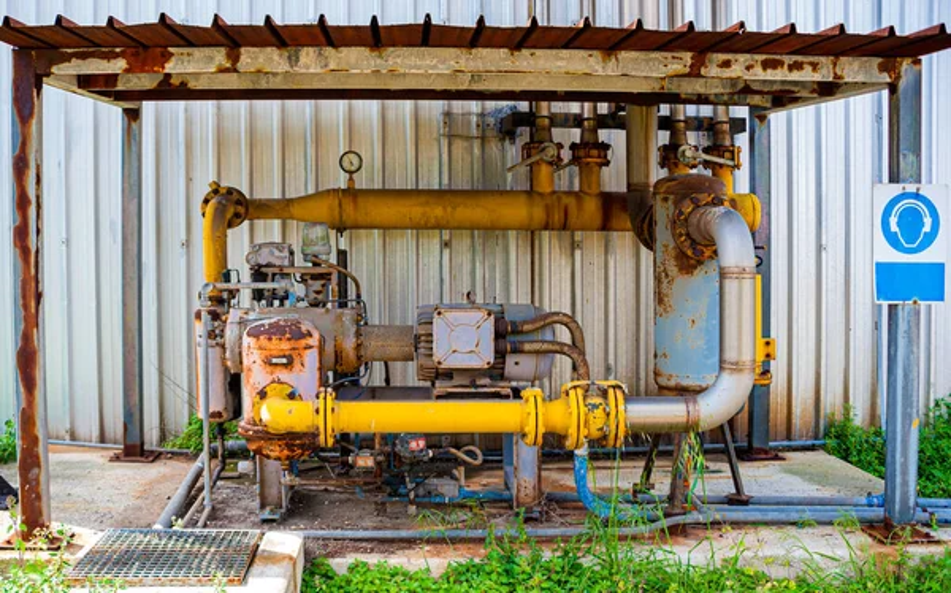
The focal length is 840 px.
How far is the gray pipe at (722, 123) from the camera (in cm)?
651.2
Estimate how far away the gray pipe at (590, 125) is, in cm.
633.2
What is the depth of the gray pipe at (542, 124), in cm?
630.1
